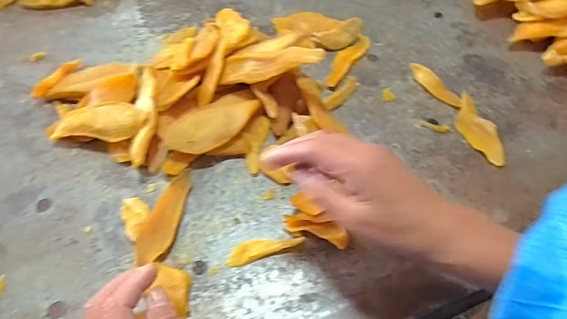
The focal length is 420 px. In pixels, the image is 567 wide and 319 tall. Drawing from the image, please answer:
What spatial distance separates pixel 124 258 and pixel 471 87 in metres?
0.438

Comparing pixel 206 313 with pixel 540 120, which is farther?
pixel 540 120

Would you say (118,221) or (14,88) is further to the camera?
(14,88)

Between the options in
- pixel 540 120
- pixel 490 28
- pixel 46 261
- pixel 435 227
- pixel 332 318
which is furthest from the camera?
pixel 490 28

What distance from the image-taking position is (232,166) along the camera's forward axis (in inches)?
17.91

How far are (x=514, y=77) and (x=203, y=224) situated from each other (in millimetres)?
418

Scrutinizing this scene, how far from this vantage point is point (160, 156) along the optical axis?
457mm

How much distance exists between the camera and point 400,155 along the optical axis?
44.5 cm

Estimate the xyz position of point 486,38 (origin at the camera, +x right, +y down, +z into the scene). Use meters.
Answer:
(0.278, -0.165, 0.573)

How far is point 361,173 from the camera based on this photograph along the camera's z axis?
0.921ft

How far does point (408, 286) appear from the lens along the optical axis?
361 millimetres

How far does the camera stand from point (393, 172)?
0.280 meters

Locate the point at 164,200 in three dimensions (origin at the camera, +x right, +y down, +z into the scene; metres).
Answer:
(-0.120, 0.041, 0.422)

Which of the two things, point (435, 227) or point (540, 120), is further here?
point (540, 120)

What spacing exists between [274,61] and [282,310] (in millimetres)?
250

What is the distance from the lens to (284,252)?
390mm

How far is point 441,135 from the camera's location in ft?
1.530

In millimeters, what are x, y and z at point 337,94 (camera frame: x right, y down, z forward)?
(64, -77, 496)

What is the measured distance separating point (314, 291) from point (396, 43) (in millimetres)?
365

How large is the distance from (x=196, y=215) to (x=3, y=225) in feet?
0.631

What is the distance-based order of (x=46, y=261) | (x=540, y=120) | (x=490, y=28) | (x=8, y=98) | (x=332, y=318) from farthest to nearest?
1. (x=490, y=28)
2. (x=8, y=98)
3. (x=540, y=120)
4. (x=46, y=261)
5. (x=332, y=318)

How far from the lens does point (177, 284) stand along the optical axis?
1.196 feet

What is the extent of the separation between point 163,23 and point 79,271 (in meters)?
0.383
